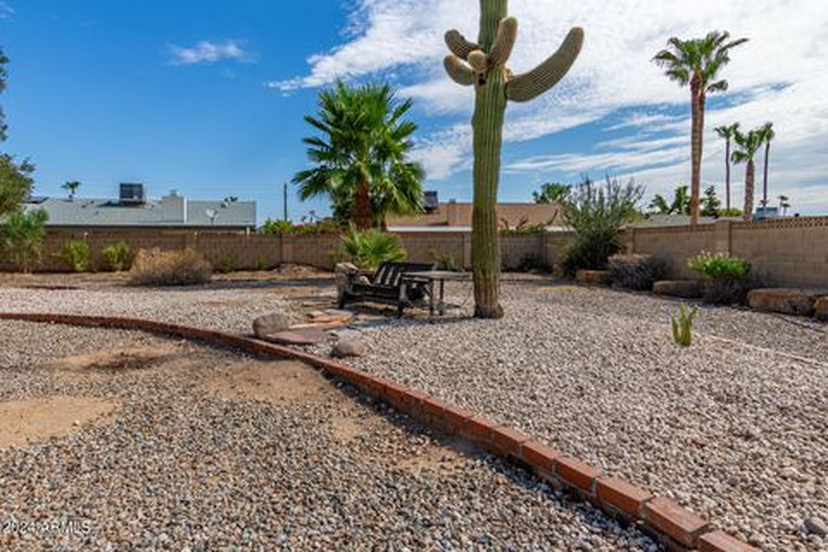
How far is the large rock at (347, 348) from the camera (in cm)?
522.3
